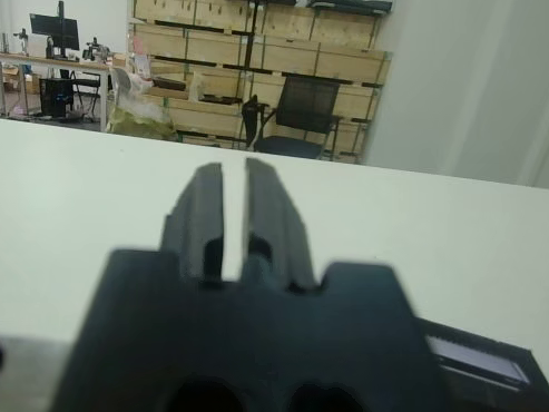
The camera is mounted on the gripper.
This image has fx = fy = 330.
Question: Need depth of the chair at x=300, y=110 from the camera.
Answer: Looks like 2.4 m.

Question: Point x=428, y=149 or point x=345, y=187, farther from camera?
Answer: I'd go with point x=428, y=149.

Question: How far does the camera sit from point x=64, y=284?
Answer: It's about 0.2 m away.

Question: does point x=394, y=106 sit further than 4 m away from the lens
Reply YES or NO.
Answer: NO

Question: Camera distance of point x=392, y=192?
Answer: 0.5 m, roughly.

